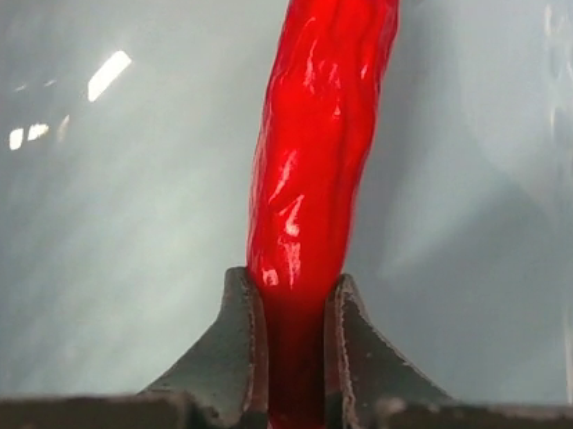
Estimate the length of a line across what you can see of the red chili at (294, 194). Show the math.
Actual size ≈ 2.2 cm
Edge pixels: (251, 188), (353, 203)
Apparent size = √((353 − 251)² + (203 − 188)²) = 103 px
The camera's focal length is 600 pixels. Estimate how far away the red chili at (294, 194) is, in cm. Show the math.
Distance = focal length × actual size ÷ apparent size = 600 × 2.2 ÷ 103 = 12.8 cm
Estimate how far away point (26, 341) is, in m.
0.174
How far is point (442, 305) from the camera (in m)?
0.174
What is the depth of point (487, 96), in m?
0.171
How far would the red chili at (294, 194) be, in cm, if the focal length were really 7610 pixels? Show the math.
Distance = focal length × actual size ÷ apparent size = 7610 × 2.2 ÷ 103 = 162.5 cm
